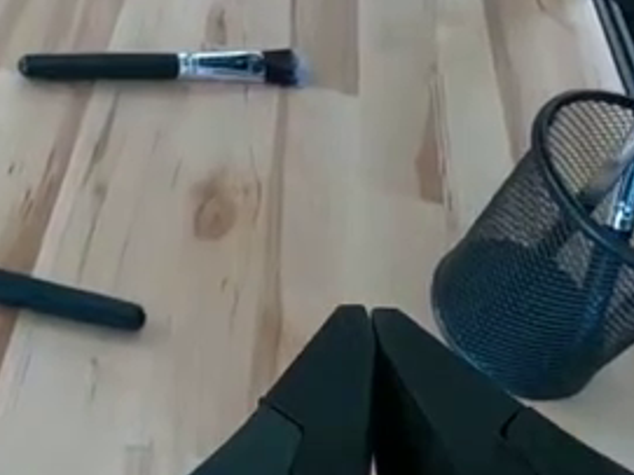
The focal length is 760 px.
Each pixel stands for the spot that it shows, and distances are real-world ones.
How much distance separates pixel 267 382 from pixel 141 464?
5.6 centimetres

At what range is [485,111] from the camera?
432 mm

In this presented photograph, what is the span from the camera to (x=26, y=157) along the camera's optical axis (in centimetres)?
31.9

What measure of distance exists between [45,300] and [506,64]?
1.041 feet

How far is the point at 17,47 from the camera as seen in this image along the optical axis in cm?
35.6

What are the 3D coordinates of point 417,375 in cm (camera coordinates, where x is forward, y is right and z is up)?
(8.3, 1.1, -1.5)

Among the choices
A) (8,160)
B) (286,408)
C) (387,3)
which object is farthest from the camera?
(387,3)

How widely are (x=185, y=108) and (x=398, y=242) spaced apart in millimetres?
120

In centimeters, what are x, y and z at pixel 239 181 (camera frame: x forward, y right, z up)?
(34.6, -3.5, 2.6)

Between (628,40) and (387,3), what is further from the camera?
(628,40)

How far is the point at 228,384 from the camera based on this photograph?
0.284 meters

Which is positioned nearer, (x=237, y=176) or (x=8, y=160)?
(x=8, y=160)

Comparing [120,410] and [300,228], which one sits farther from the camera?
[300,228]

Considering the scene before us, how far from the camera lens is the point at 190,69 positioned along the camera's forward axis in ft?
1.229

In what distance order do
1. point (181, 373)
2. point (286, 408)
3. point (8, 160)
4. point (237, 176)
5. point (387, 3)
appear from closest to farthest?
point (286, 408), point (181, 373), point (8, 160), point (237, 176), point (387, 3)

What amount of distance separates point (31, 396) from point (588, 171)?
21.8cm

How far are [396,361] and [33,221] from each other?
0.247m

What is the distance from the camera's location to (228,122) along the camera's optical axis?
0.367 m

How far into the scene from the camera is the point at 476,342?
317 millimetres

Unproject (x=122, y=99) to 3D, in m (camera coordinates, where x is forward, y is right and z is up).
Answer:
(0.355, -0.092, 0.065)

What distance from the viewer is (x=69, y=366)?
0.270 meters

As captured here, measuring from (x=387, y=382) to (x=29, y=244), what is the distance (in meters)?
0.240

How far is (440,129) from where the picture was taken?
41.0 cm
